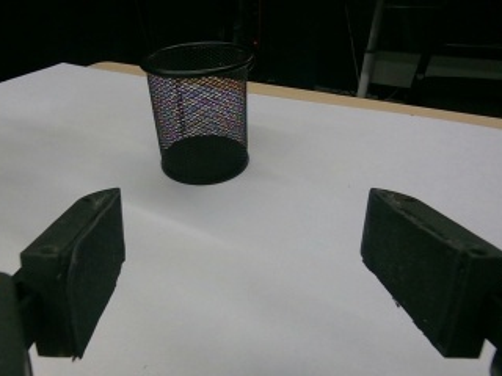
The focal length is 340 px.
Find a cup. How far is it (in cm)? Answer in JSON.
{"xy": [215, 133], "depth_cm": 27.0}
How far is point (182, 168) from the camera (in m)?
0.292
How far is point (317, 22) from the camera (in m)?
1.686
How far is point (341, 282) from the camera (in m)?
0.205
